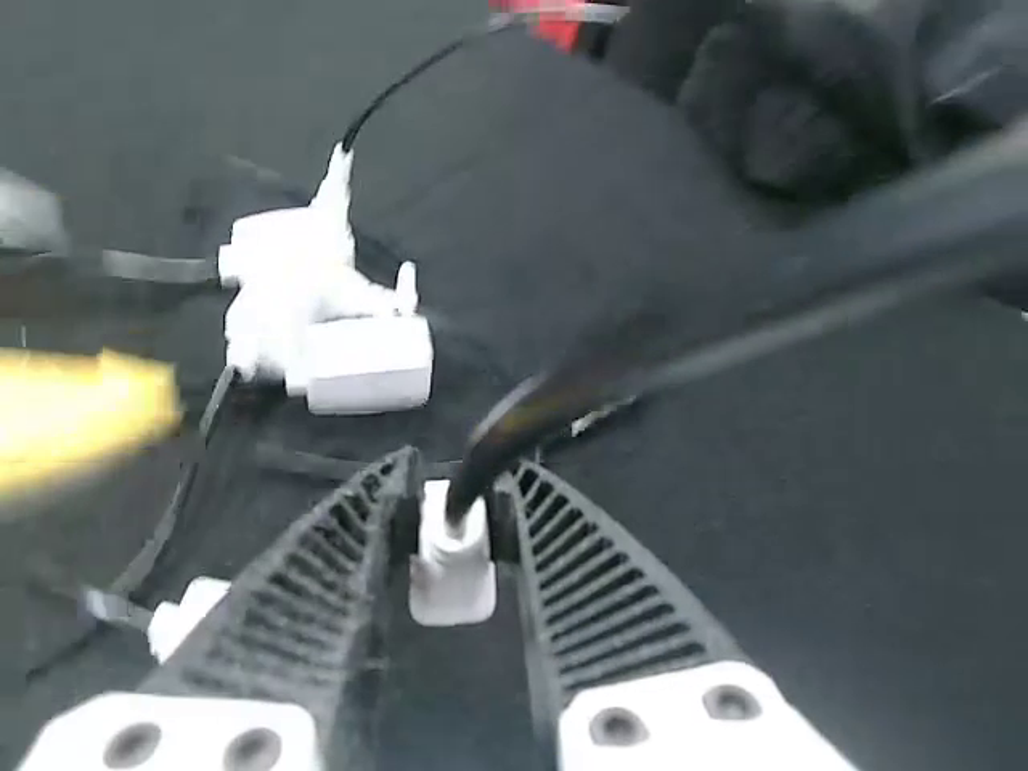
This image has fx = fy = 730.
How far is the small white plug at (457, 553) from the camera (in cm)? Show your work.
True span: about 1.2 cm
Edges: (416, 553), (490, 553)
Span in the image = 490 - 416 = 74 px
Depth = focal length * true span / span in the image = 730 * 1.2 / 74 = 11.8 cm
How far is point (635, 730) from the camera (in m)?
0.076
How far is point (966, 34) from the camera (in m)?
0.336
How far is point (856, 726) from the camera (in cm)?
24.7
